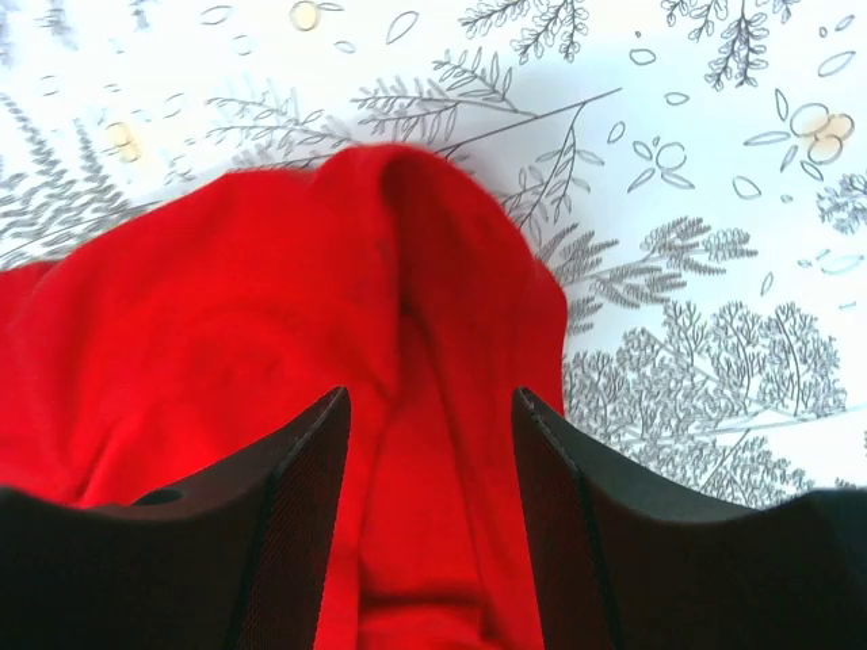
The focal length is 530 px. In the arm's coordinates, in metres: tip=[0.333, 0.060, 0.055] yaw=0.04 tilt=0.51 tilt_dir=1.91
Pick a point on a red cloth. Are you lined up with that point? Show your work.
Red cloth: at (371, 274)
Spot straight below the gripper: (448, 346)
Error right in the picture ≈ -0.024 m
Error up in the picture ≈ 0.027 m
Picture right, in the arm's axes = (cos(yaw), sin(yaw)) = (cos(0.04), sin(0.04)) = (0.999, 0.040)
Picture up, in the arm's axes = (-sin(yaw), cos(yaw)) = (-0.040, 0.999)
Move = error right × picture right + error up × picture up = -0.024 × (0.999, 0.040) + 0.027 × (-0.040, 0.999) = (-0.025, 0.026) m
Goal = tip + move = (0.333, 0.060) + (-0.025, 0.026) = (0.308, 0.086) m
Distance to move = √((-0.025)² + 0.026²) = 0.036 m
Lined up (within 0.02 m)? 0.036 ≥ 0.02, so no
